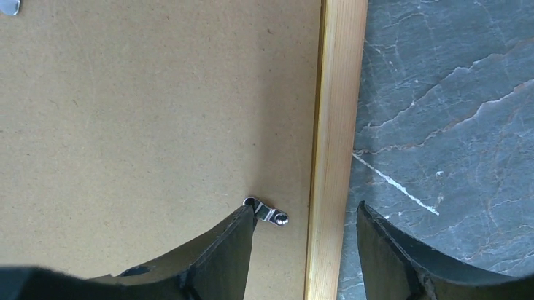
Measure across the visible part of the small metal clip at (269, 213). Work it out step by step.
True span ≈ 2.5 cm
Opposite edges: (244, 201), (287, 223)
Span in the image = √((287 - 244)² + (223 - 201)²) = 48 px
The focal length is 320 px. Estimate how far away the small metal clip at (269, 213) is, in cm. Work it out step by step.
Depth = focal length × true span / span in the image = 320 × 2.5 / 48 = 16.7 cm
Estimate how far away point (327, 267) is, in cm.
16.6
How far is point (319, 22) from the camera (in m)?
0.14
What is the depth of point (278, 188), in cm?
16.1
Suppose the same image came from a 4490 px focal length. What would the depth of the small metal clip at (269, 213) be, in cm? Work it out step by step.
Depth = focal length × true span / span in the image = 4490 × 2.5 / 48 = 233.9 cm
